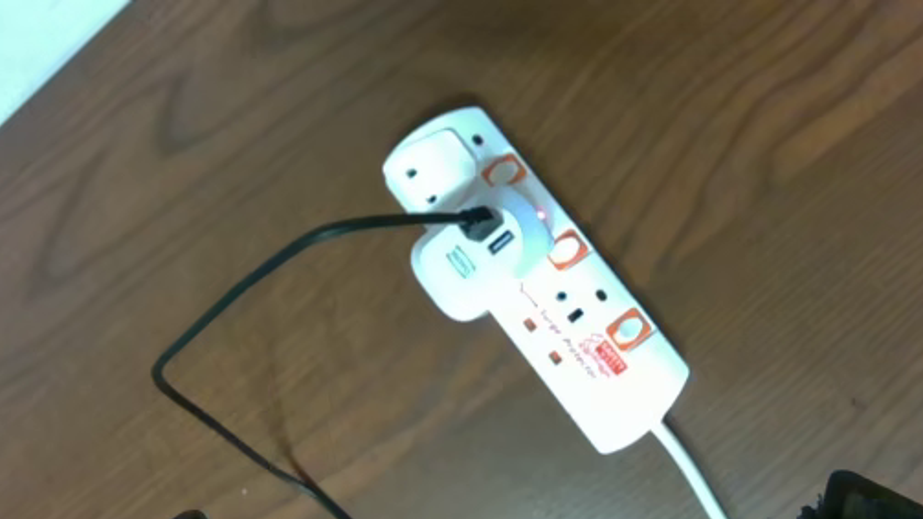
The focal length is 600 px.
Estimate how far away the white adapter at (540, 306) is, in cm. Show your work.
Real span ≈ 20.5 cm
Opposite edges: (405, 140), (644, 433)
Apparent span = √((644 − 405)² + (433 − 140)²) = 378 px
Depth = focal length × real span ÷ apparent span = 600 × 20.5 ÷ 378 = 32.5 cm
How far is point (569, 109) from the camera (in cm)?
34.2
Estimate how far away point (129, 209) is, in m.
0.39
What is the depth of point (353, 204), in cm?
36.3
